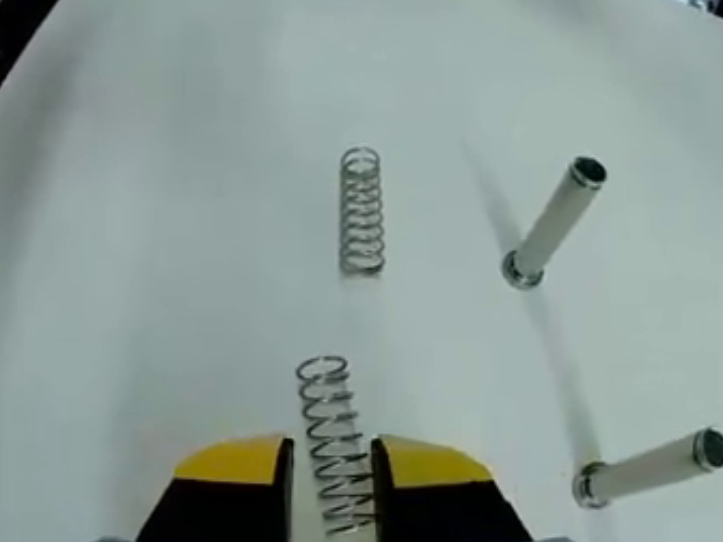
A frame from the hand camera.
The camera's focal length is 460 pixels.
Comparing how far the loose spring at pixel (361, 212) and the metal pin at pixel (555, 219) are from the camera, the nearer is the metal pin.
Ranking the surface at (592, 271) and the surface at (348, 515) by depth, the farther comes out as the surface at (592, 271).
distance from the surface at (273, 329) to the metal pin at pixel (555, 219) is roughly 99 millimetres
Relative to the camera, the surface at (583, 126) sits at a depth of 248 millimetres.
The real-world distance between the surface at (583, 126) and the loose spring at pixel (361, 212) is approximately 166 millimetres.
